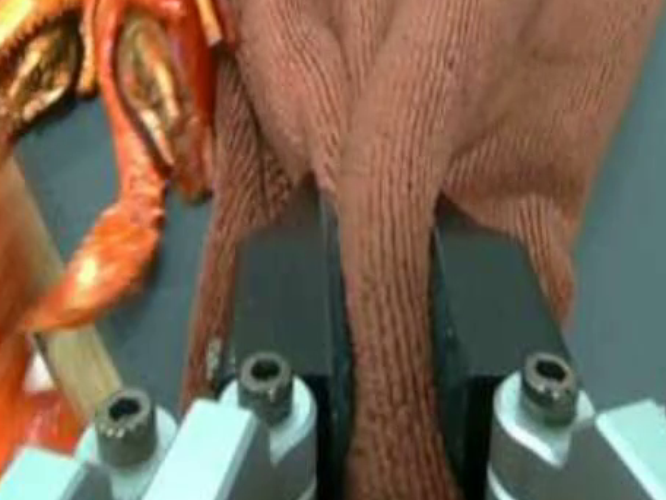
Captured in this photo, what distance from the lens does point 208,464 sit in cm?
7.3

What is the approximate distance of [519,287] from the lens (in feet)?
0.34

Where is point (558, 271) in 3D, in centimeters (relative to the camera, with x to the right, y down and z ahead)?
(4.4, 0.3, 14.3)

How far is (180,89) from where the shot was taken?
152mm

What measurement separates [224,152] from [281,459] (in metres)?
0.08

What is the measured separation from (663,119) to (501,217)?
7.3cm

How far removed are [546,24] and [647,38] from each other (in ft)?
0.10

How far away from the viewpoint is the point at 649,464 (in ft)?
0.24

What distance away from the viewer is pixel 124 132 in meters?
0.15

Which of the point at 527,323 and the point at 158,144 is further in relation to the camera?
the point at 158,144

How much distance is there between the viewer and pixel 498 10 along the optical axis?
0.466ft

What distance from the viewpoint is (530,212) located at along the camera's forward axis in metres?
0.15

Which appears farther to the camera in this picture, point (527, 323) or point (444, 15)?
point (444, 15)

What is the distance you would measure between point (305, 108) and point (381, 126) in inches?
0.76

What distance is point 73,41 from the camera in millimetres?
168

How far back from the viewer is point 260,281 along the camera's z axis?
103 millimetres

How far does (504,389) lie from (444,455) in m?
0.01

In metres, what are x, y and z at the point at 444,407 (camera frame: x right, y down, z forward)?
(0.015, 0.016, 0.099)

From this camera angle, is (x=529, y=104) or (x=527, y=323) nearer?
(x=527, y=323)

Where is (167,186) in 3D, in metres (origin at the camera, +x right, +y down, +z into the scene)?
(-0.037, -0.011, 0.156)

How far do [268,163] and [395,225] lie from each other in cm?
4.3
